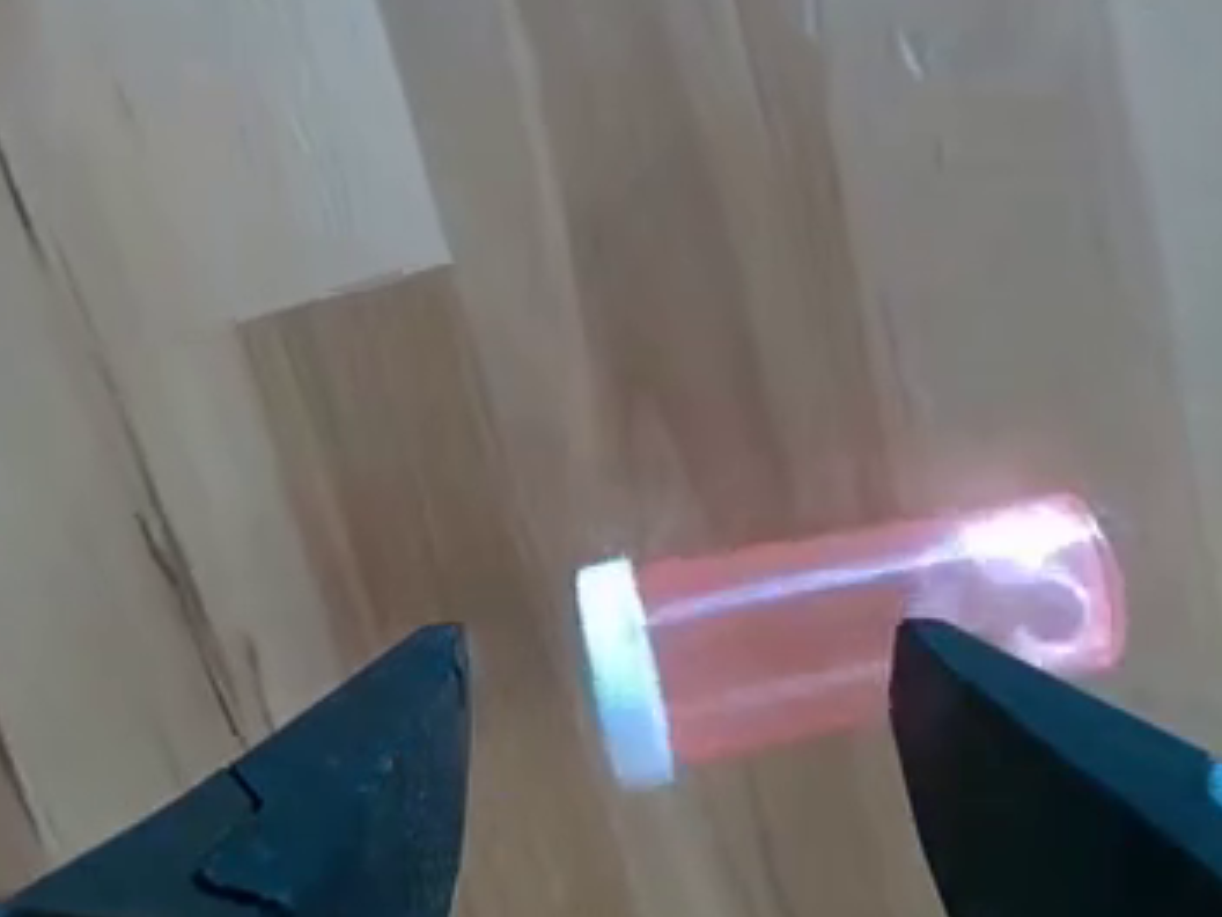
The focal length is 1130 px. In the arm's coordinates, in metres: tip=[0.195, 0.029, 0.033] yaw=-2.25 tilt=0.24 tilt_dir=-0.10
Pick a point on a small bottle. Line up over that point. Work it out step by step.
Small bottle: pixel (848, 637)
Where the gripper would land: (714, 572)
Gap right in the picture ≈ 0.018 m
Gap up in the picture ≈ -0.008 m
Picture right, in the arm's axes = (cos(yaw), sin(yaw)) = (cos(-2.25), sin(-2.25)) = (-0.628, -0.778)
Picture up, in the arm's axes = (-sin(yaw), cos(yaw)) = (0.778, -0.628)
Move = gap right × picture right + gap up × picture up = 0.018 × (-0.628, -0.778) + (-0.008) × (0.778, -0.628) = (-0.018, -0.009) m
New position = tip + move = (0.195, 0.029) + (-0.018, -0.009) = (0.177, 0.020) m
Length of the move = √((-0.018)² + (-0.009)²) = 0.02012 m
Lined up before moving (within 0.02 m)? 0.02012 ≥ 0.02, so no
